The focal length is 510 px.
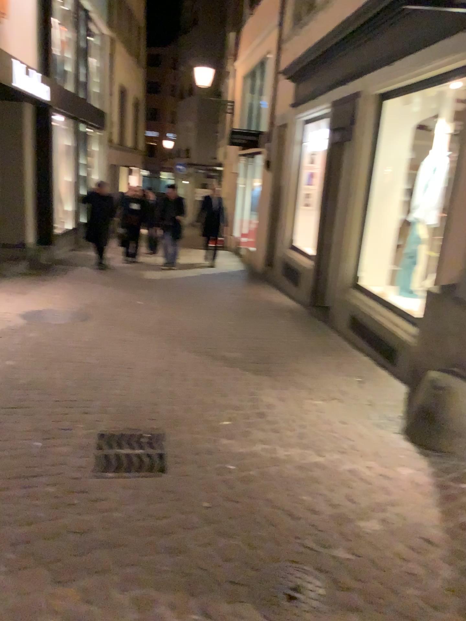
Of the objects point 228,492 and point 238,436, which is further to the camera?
point 238,436

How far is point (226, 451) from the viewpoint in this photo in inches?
110

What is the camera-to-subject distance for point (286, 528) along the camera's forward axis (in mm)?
2129

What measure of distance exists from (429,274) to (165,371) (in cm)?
208

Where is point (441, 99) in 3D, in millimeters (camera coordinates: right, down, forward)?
(1567, -1527, 3846)

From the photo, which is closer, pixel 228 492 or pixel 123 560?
pixel 123 560

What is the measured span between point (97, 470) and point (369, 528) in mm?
1303

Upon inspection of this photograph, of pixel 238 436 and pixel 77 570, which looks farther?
pixel 238 436

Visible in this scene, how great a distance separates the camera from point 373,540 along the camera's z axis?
207 cm

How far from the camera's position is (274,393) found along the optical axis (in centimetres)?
367

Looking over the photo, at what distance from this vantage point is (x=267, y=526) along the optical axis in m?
2.14

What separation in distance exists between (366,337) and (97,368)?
2332mm

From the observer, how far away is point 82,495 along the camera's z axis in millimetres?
2322

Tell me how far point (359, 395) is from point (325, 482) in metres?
1.23

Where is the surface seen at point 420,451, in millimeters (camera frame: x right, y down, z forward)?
(1026, 806, 2811)

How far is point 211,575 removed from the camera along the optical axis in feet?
6.13

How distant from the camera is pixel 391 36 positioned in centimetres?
427

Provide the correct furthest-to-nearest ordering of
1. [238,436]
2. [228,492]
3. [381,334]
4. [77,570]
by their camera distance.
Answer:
[381,334], [238,436], [228,492], [77,570]

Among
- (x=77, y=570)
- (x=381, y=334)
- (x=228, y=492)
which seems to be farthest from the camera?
(x=381, y=334)

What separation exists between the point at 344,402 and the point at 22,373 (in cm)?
229

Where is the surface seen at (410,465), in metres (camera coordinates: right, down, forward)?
(0.93, 0.84, 2.67)

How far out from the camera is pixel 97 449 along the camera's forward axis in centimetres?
275

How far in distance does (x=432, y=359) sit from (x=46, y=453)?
2456 millimetres
